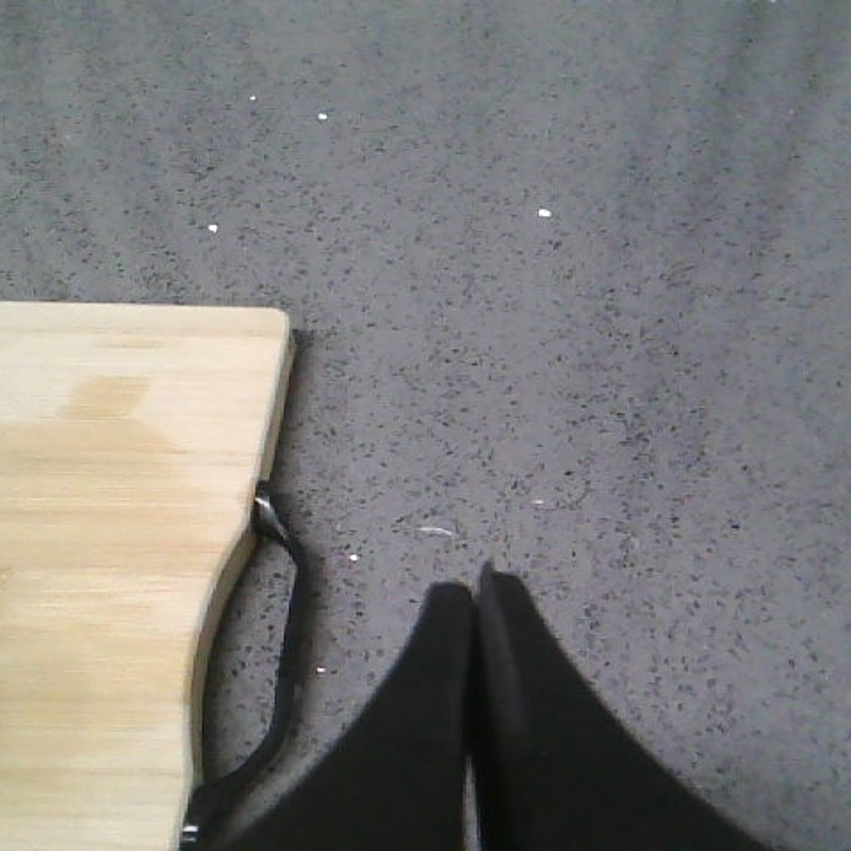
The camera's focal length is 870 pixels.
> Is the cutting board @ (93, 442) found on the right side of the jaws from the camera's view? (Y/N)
N.
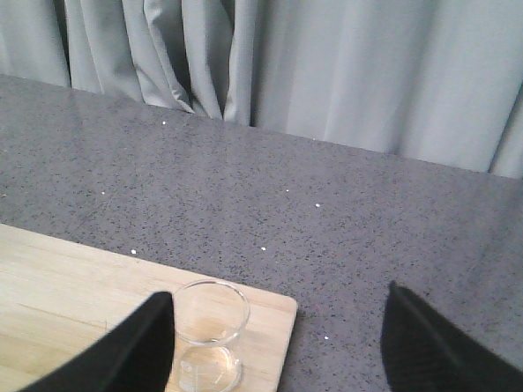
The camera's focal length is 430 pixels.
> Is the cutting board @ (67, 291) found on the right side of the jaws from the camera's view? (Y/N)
N.
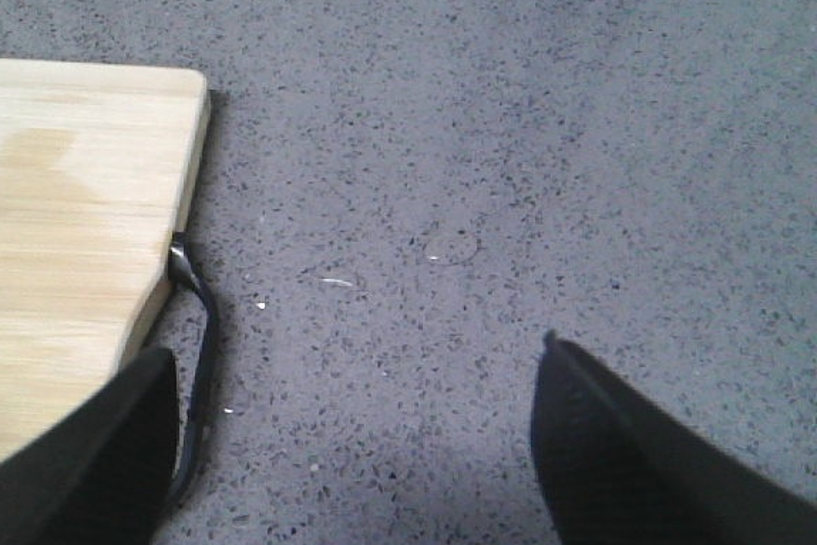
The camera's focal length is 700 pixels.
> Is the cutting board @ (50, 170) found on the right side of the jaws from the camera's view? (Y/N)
N.
